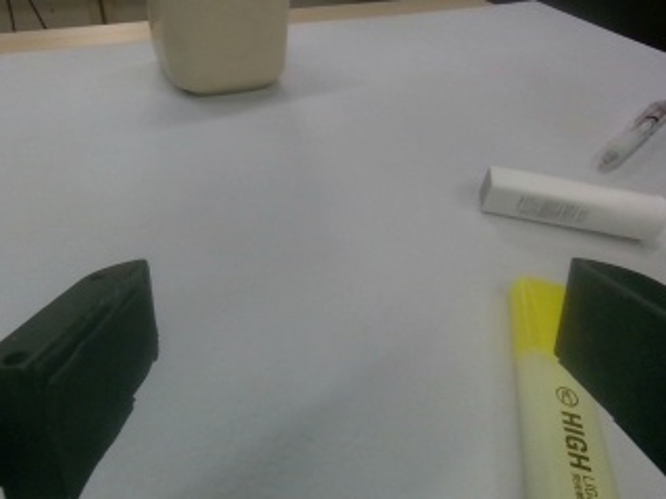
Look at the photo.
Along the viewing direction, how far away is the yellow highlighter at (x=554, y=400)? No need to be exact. The distance from the camera to the yellow highlighter at (x=554, y=400) is 16 centimetres.
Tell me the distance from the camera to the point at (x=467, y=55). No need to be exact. The depth of the point at (x=467, y=55) is 42 centimetres.
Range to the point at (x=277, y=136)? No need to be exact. The point at (x=277, y=136) has a depth from the camera of 28 centimetres.
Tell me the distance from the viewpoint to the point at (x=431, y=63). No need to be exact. The depth at the point at (x=431, y=63) is 39 centimetres.
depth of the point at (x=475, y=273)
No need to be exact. Along the camera's viewing axis, the point at (x=475, y=273) is 22 centimetres out.
